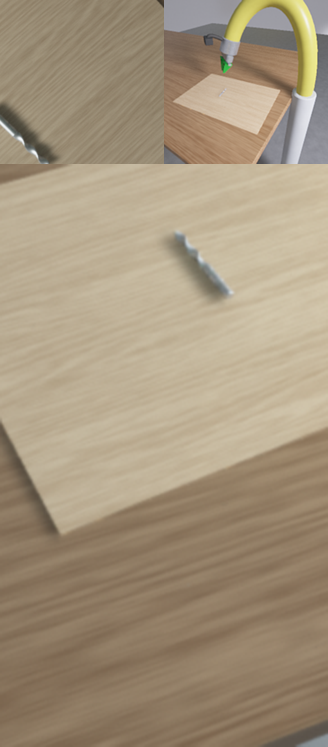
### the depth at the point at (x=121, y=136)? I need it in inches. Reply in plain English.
Seen from the camera, the point at (x=121, y=136) lies at a depth of 8.3 in.

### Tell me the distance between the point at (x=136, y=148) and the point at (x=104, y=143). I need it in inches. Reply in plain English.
The estimated distance from the point at (x=104, y=143) to the point at (x=136, y=148) is 1.0 in.

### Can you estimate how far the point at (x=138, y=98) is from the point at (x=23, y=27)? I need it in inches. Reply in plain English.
From the point at (x=23, y=27) to the point at (x=138, y=98) it is 4.2 in.

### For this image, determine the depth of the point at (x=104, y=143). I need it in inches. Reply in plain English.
The estimated depth of the point at (x=104, y=143) from the camera is 8.2 in.

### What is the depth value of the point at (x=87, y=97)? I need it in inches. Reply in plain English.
Relative to the camera, the point at (x=87, y=97) sits at a depth of 8.3 in.

